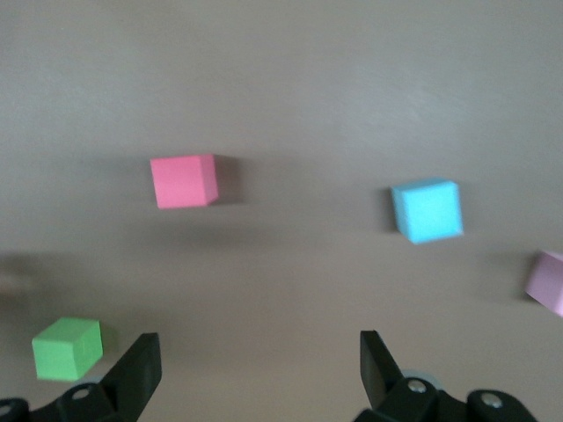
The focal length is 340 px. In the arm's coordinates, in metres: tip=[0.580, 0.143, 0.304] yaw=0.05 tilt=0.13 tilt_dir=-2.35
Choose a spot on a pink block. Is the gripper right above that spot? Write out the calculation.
Pink block: at (185, 180)
Spot straight below the gripper: (295, 210)
Gap right in the image ≈ -0.124 m
Gap up in the image ≈ 0.048 m
Image right, in the arm's axes = (cos(yaw), sin(yaw)) = (cos(0.05), sin(0.05)) = (0.999, 0.050)
Image up, in the arm's axes = (-sin(yaw), cos(yaw)) = (-0.050, 0.999)
Move = gap right × image right + gap up × image up = -0.124 × (0.999, 0.050) + 0.048 × (-0.050, 0.999) = (-0.126, 0.042) m
Target = tip + move = (0.580, 0.143) + (-0.126, 0.042) = (0.454, 0.185) m
Distance to move = √((-0.126)² + 0.042²) = 0.133 m
Lined up (within 0.02 m)? 0.133 ≥ 0.02, so no
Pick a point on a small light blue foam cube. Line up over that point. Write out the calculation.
Small light blue foam cube: at (427, 204)
Spot straight below the gripper: (295, 210)
Gap right in the image ≈ 0.153 m
Gap up in the image ≈ 0.020 m
Image right, in the arm's axes = (cos(yaw), sin(yaw)) = (cos(0.05), sin(0.05)) = (0.999, 0.050)
Image up, in the arm's axes = (-sin(yaw), cos(yaw)) = (-0.050, 0.999)
Move = gap right × image right + gap up × image up = 0.153 × (0.999, 0.050) + 0.020 × (-0.050, 0.999) = (0.152, 0.028) m
Target = tip + move = (0.580, 0.143) + (0.152, 0.028) = (0.732, 0.171) m
Distance to move = √(0.152² + 0.028²) = 0.155 m
Lined up already (within 0.02 m)? 0.155 ≥ 0.02, so no
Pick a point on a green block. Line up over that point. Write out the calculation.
Green block: at (67, 349)
Spot straight below the gripper: (295, 210)
Gap right in the image ≈ -0.307 m
Gap up in the image ≈ -0.181 m
Image right, in the arm's axes = (cos(yaw), sin(yaw)) = (cos(0.05), sin(0.05)) = (0.999, 0.050)
Image up, in the arm's axes = (-sin(yaw), cos(yaw)) = (-0.050, 0.999)
Move = gap right × image right + gap up × image up = -0.307 × (0.999, 0.050) + (-0.181) × (-0.050, 0.999) = (-0.298, -0.196) m
Target = tip + move = (0.580, 0.143) + (-0.298, -0.196) = (0.282, -0.053) m
Distance to move = √((-0.298)² + (-0.196)²) = 0.357 m
Lined up already (within 0.02 m)? 0.357 ≥ 0.02, so no
